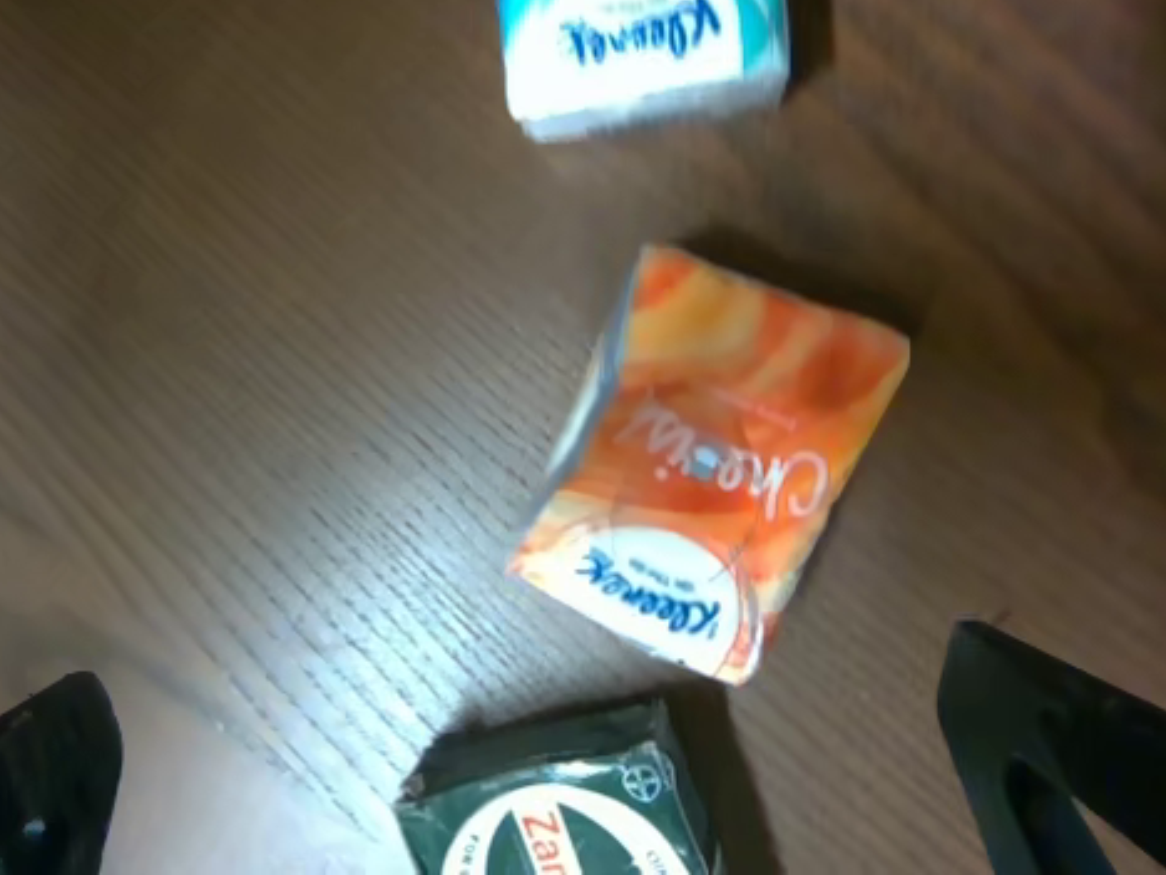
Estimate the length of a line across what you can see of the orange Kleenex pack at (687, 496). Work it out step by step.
True size ≈ 7.2 cm
Opposite edges: (622, 637), (782, 292)
Size in the image = sqrt((782 - 622)^2 + (637 - 292)^2) = 380 px
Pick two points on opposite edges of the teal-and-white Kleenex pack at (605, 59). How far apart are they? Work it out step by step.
True size ≈ 5.2 cm
Opposite edges: (505, 59), (789, 59)
Size in the image = 789 - 505 = 284 px
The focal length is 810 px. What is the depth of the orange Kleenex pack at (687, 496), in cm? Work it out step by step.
Distance from the camera = focal length * true size / size in the image = 810 * 7.2 / 380 = 15.3 cm
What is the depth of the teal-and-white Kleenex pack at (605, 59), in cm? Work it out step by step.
Distance from the camera = focal length * true size / size in the image = 810 * 5.2 / 284 = 14.8 cm
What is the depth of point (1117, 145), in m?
0.15
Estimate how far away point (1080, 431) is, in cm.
15.8
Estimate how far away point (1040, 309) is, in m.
0.16
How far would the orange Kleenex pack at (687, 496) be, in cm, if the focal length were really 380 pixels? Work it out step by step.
Distance from the camera = focal length * true size / size in the image = 380 * 7.2 / 380 = 7.2 cm
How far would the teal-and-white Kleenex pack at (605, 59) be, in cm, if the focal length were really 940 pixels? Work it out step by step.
Distance from the camera = focal length * true size / size in the image = 940 * 5.2 / 284 = 17.2 cm
